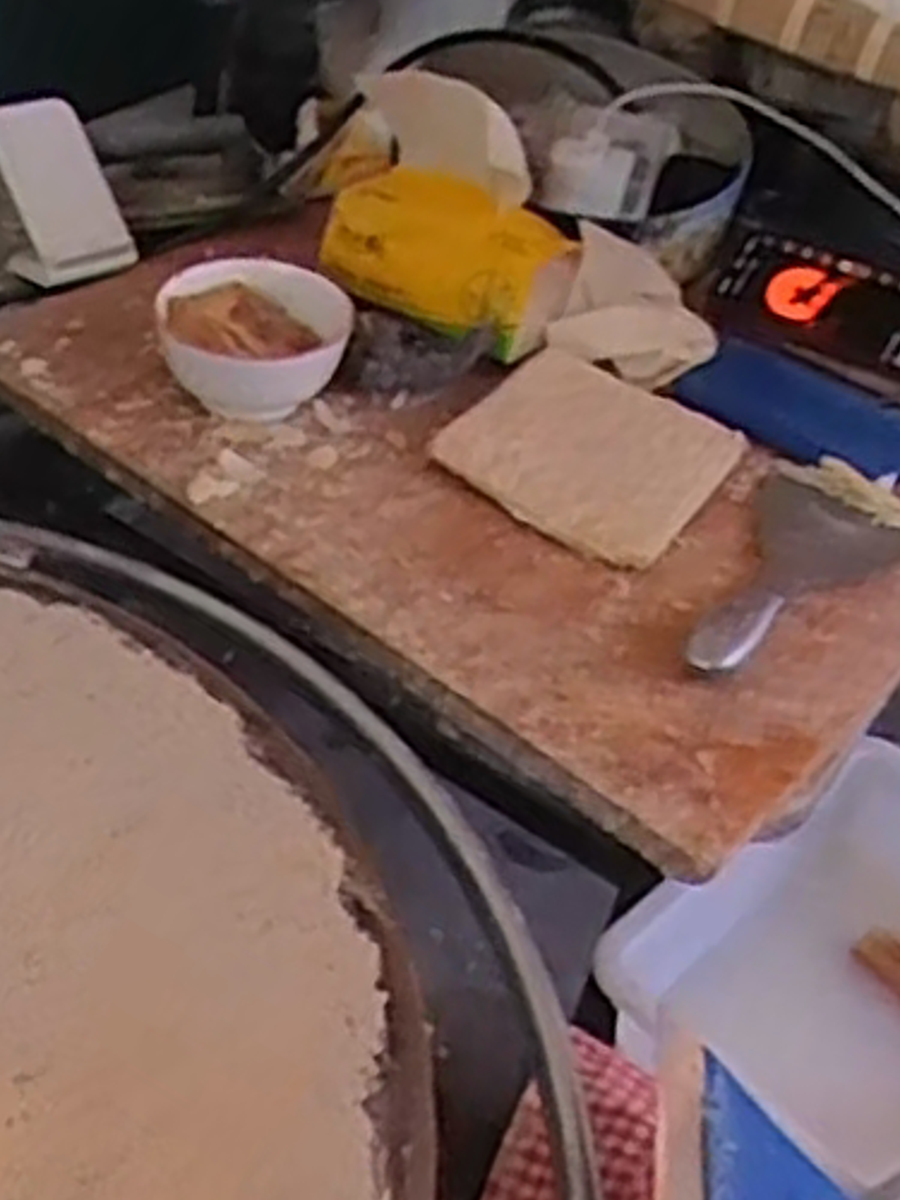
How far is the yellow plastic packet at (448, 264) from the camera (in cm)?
93.6
